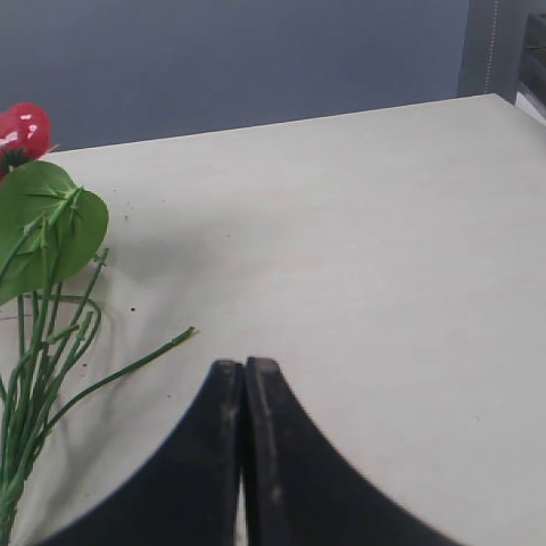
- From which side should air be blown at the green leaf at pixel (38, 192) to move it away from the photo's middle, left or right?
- Right.
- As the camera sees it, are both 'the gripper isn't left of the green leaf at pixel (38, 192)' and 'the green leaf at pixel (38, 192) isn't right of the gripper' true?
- Yes.
